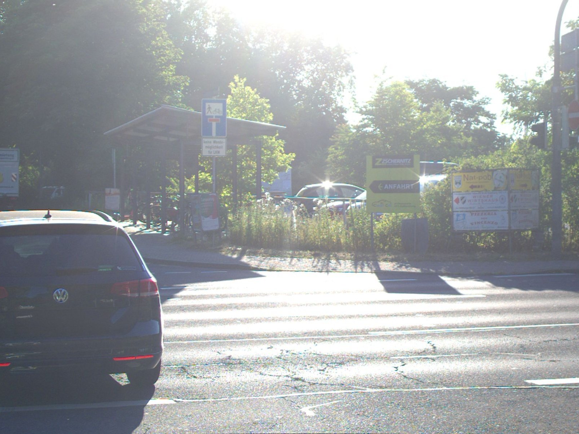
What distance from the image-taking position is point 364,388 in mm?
10560

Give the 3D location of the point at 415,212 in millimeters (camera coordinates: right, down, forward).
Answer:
(2737, -91, 26938)

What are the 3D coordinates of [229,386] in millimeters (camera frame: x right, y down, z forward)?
(-518, 1454, 10739)

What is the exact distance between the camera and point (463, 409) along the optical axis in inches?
370

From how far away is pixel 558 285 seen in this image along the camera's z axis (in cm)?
2137

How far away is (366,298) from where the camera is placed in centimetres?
1908

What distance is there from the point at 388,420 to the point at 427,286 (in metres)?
12.3

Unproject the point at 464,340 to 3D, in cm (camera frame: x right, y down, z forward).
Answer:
(197, 138, 1393)

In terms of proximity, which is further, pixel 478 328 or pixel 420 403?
pixel 478 328

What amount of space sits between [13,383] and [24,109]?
206ft

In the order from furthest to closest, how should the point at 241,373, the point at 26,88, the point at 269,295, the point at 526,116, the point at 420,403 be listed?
the point at 26,88, the point at 526,116, the point at 269,295, the point at 241,373, the point at 420,403

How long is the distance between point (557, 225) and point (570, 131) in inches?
130

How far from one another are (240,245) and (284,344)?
57.9ft

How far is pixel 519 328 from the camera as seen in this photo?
15.0 metres

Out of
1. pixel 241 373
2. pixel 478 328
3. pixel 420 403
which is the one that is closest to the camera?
pixel 420 403

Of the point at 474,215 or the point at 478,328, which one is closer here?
the point at 478,328

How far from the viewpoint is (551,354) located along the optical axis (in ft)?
41.7

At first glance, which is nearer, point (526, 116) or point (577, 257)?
point (577, 257)

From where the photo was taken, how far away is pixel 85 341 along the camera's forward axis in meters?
8.84

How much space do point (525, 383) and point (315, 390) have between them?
185cm

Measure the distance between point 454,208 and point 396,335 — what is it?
13385 mm

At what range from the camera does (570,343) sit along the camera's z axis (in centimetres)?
1371

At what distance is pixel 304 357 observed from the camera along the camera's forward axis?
12.4 metres
